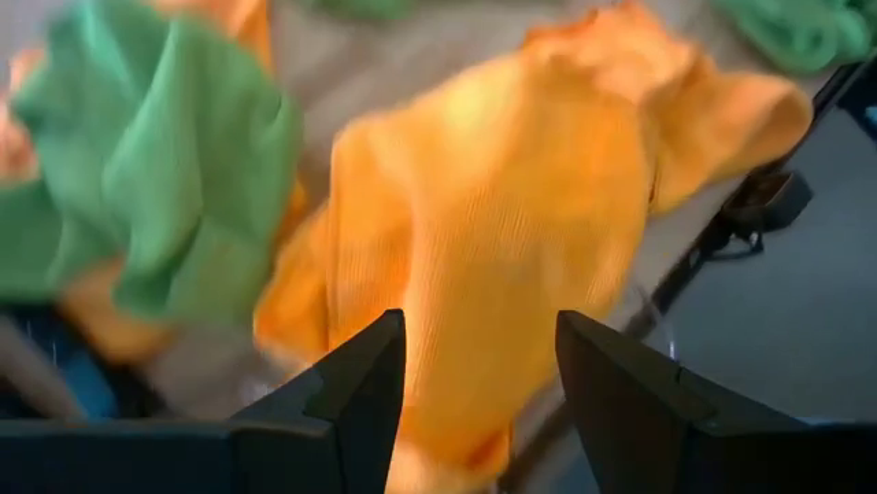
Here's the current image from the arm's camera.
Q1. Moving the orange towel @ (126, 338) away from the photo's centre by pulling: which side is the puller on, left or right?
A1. left

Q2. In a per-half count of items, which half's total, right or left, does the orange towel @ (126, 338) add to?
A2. left

